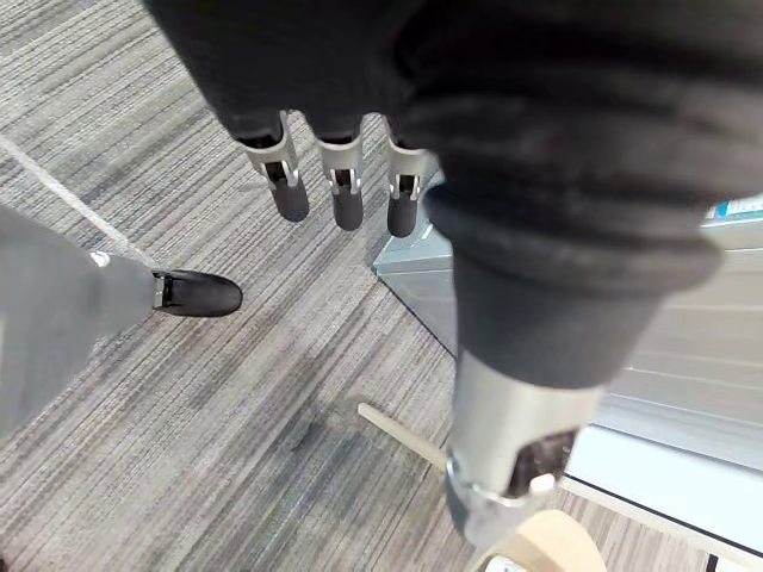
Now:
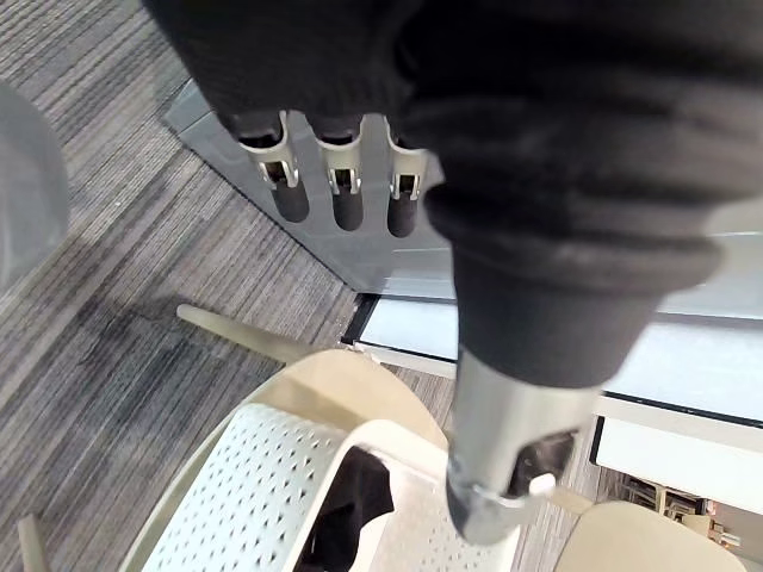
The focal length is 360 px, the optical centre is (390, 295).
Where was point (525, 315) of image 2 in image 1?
on the gripper
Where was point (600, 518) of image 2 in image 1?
out of view
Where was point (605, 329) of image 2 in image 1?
on the gripper
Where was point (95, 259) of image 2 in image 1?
[315, 368]
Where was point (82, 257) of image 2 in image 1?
[307, 368]
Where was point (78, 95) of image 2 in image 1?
[321, 250]
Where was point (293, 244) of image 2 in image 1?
[442, 350]
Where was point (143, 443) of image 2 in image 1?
[321, 519]
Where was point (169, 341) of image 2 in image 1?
[349, 433]
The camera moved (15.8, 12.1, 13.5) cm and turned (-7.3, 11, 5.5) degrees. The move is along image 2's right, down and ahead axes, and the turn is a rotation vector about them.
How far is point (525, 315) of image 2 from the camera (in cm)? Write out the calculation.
Match in image 1: it moves with the camera, so can't triangulate
Depth ≈ 7.0 cm
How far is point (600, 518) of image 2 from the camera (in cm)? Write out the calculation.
Match in image 1: out of view, so can't triangulate
Depth ≈ 42.6 cm
